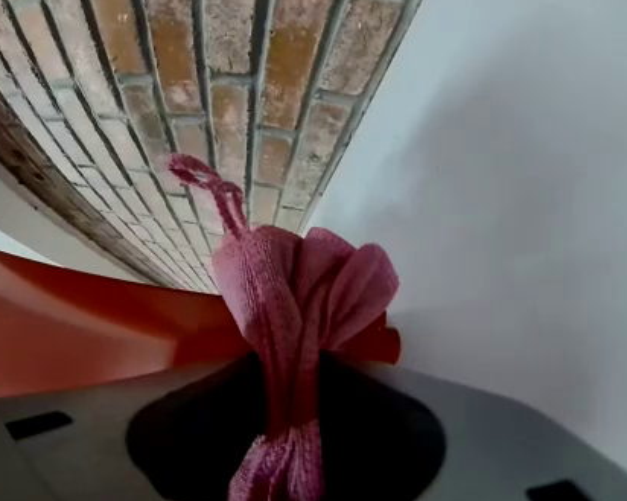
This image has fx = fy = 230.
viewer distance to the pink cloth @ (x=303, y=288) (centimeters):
10
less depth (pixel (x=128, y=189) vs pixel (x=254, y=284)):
pixel (x=254, y=284)
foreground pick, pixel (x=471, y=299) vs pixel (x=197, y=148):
pixel (x=471, y=299)
